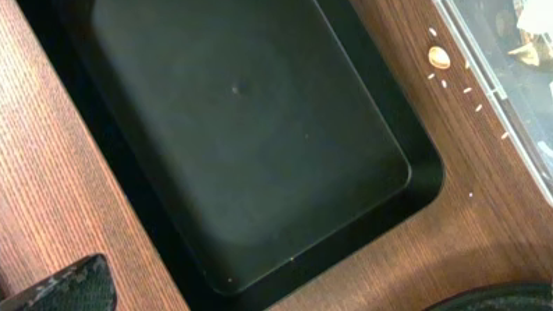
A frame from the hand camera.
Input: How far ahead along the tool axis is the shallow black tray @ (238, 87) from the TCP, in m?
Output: Approximately 0.235 m
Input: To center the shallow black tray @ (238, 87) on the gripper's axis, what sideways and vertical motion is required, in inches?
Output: 2.8 in left, then 2.1 in down
